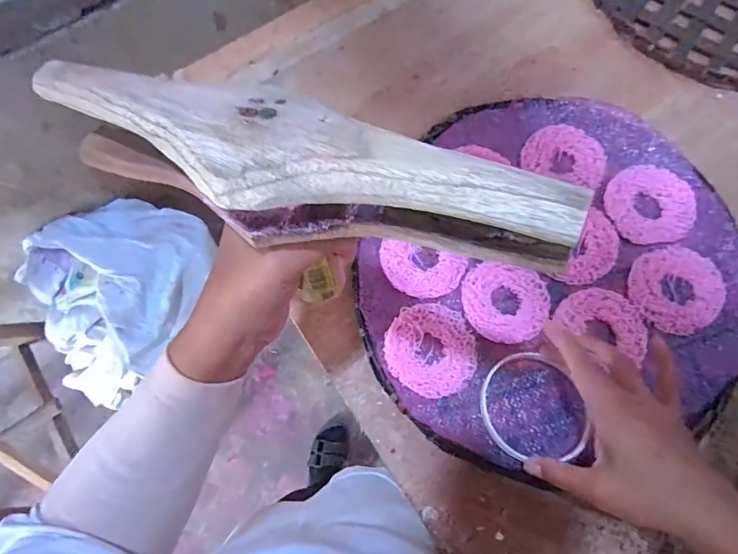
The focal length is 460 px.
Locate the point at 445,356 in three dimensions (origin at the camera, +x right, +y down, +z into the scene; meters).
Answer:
(0.068, 0.070, 0.406)

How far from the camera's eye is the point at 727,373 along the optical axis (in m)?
0.398

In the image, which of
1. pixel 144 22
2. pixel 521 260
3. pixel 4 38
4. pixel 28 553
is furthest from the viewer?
pixel 144 22

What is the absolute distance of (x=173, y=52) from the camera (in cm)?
83.7

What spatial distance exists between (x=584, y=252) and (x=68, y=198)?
99.8cm

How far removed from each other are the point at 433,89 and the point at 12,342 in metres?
1.159

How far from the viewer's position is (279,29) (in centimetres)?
51.0

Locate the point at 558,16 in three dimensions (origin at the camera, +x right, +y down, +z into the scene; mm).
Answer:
(211, -289, 516)

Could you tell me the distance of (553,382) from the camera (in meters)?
0.405

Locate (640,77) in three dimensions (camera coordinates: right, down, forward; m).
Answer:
(0.289, -0.212, 0.493)

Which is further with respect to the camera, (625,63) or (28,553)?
(625,63)

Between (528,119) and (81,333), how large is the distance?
102.3cm

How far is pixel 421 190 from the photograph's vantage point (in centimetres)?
17.8

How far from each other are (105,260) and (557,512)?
1006 mm

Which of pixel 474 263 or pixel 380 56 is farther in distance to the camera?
pixel 380 56

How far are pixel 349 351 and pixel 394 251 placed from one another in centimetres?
10.2

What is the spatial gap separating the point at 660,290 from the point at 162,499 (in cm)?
43.9

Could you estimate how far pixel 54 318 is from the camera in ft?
3.429

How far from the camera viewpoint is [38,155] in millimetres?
854

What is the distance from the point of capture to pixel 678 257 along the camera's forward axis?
16.84 inches

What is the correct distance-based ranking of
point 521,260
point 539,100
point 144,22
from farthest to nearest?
point 144,22
point 539,100
point 521,260

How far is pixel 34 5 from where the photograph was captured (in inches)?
26.47

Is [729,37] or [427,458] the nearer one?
[427,458]
